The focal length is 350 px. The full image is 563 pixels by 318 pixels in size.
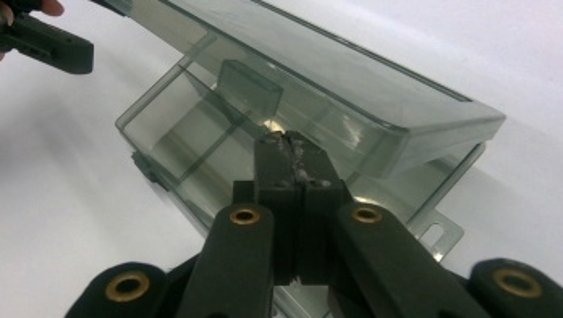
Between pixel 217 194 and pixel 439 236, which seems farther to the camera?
pixel 217 194

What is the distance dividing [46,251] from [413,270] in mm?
297

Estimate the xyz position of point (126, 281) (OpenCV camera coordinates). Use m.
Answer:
(-0.027, 0.021, 0.059)

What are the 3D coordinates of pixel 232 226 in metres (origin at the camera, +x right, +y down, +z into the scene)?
(-0.010, 0.014, 0.072)

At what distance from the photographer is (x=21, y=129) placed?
0.342 metres

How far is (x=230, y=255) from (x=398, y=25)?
0.259m

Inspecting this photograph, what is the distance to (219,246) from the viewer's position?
0.066 meters

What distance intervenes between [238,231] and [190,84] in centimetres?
25.5

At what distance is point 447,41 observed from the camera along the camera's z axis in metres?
0.255

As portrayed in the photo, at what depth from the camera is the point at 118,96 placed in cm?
32.3

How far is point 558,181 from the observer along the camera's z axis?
0.642 feet

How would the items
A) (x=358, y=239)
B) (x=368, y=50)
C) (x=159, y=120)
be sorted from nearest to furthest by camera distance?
(x=358, y=239)
(x=368, y=50)
(x=159, y=120)

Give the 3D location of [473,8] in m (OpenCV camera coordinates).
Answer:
(0.136, -0.107, 0.261)

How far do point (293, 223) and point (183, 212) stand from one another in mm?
178

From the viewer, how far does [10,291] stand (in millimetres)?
256

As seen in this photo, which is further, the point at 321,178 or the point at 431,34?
the point at 431,34

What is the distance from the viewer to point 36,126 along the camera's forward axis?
33.8cm

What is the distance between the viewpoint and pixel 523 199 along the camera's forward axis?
0.196 meters

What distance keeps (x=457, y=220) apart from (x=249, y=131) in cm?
14.6

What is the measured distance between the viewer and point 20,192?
302 millimetres

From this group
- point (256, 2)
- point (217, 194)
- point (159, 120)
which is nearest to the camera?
point (217, 194)

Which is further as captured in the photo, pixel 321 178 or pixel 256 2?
pixel 256 2

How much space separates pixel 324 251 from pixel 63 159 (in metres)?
0.304
